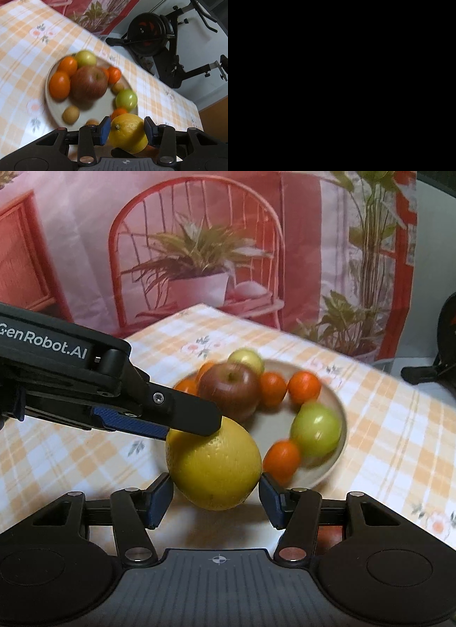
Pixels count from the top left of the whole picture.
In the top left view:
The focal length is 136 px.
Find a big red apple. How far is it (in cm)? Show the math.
Location: (88, 83)
Opposite edges: (87, 103), (90, 65)
Apparent size = √((90 − 87)² + (103 − 65)²) = 38 px
Real size ≈ 6.3 cm
Depth = focal length × real size ÷ apparent size = 136 × 6.3 ÷ 38 = 22.5 cm
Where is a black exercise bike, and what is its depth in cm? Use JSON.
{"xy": [158, 40], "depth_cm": 124.4}
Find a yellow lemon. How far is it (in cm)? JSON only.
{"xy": [129, 132], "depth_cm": 14.7}
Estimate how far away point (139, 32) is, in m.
1.343
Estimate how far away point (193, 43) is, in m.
1.304
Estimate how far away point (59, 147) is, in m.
0.067
